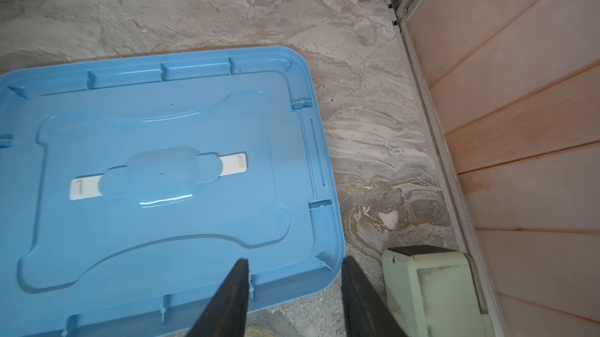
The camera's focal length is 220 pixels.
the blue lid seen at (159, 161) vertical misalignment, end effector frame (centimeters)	down 3.3
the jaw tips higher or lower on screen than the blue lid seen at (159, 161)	lower
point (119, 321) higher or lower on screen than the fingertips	lower
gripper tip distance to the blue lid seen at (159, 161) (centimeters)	19.5
